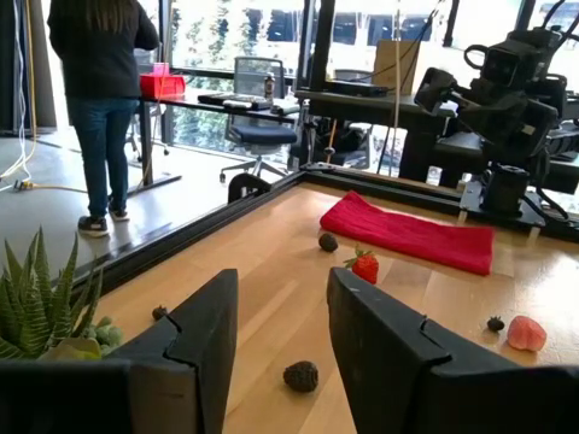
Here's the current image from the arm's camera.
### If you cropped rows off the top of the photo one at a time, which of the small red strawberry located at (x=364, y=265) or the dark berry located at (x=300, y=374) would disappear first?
the small red strawberry

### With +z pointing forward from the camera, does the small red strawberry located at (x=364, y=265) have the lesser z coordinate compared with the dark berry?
no

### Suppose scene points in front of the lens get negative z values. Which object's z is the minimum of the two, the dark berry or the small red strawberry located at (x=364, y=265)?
the small red strawberry

